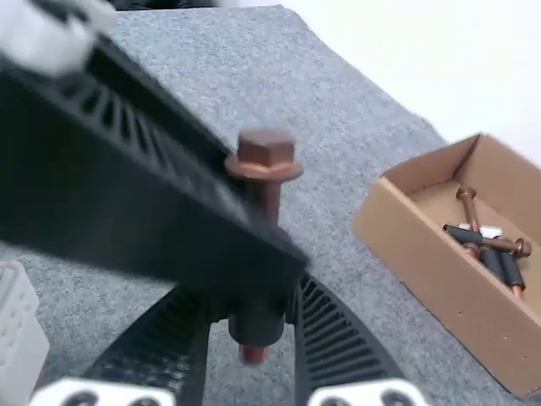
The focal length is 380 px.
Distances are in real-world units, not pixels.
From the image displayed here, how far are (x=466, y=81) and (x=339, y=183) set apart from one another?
230 millimetres

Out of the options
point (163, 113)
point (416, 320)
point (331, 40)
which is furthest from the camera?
point (331, 40)

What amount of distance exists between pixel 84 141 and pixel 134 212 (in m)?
0.014

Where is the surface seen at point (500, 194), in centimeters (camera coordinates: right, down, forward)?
(24.4, -1.0, 42.3)

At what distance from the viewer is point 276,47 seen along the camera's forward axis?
1.932 ft

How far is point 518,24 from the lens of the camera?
16.58 inches

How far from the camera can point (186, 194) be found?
0.066 meters

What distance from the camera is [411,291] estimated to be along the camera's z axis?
331 millimetres

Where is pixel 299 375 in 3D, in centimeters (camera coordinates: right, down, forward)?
(0.5, 3.8, 8.4)

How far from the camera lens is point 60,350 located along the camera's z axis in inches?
9.26

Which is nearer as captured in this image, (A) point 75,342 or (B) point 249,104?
(A) point 75,342

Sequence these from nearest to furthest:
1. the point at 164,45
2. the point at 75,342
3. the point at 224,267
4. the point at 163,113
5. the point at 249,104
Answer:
the point at 224,267
the point at 163,113
the point at 75,342
the point at 249,104
the point at 164,45

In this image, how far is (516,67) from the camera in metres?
0.434

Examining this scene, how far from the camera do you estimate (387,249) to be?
13.23 inches

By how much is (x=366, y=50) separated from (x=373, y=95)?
0.087 meters

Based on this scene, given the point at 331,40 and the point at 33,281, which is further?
the point at 331,40

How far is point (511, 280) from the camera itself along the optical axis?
34.4cm

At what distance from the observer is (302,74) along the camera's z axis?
54.8 cm

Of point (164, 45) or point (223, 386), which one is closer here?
point (223, 386)

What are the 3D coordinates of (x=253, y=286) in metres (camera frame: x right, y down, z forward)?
(-0.006, 0.021, 0.096)

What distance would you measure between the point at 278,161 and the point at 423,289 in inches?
10.43

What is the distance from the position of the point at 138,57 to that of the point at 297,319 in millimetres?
468

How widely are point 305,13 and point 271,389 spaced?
623mm
